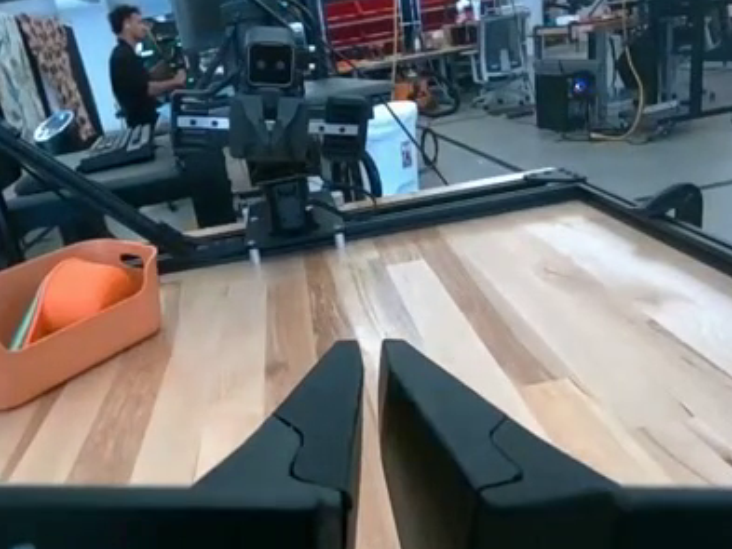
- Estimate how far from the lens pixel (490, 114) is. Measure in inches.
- 216.1in
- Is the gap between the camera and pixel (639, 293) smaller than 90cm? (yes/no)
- Yes
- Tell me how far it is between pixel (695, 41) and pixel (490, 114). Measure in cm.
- 160.0cm
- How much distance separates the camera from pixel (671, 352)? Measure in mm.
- 448mm
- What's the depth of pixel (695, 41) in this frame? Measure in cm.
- 464.8cm
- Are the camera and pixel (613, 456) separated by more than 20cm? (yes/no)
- Yes
